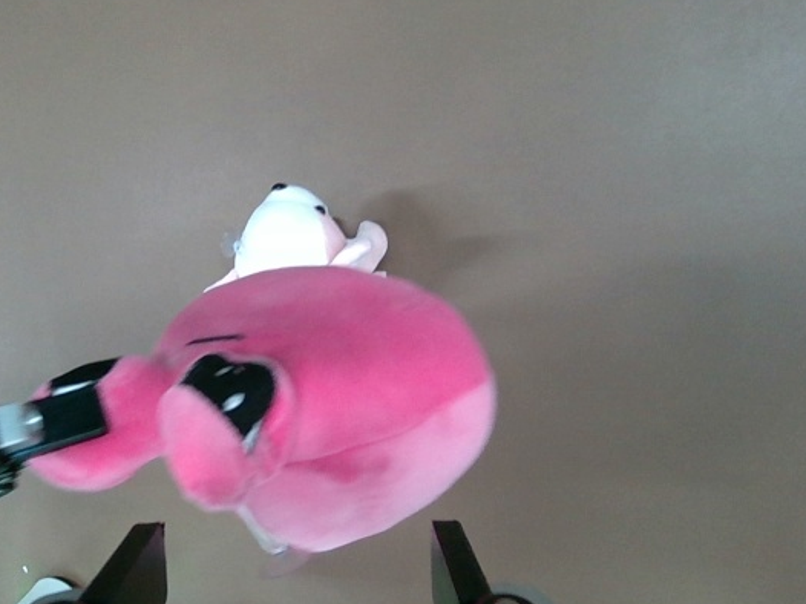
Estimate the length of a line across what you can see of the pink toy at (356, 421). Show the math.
Actual span: about 16.7 cm
Endpoints: (150, 357), (476, 459)
Apparent span = sqrt((476 - 150)^2 + (459 - 357)^2) = 342 px
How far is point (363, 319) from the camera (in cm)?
25.7
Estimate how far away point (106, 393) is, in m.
0.29
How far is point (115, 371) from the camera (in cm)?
29.7
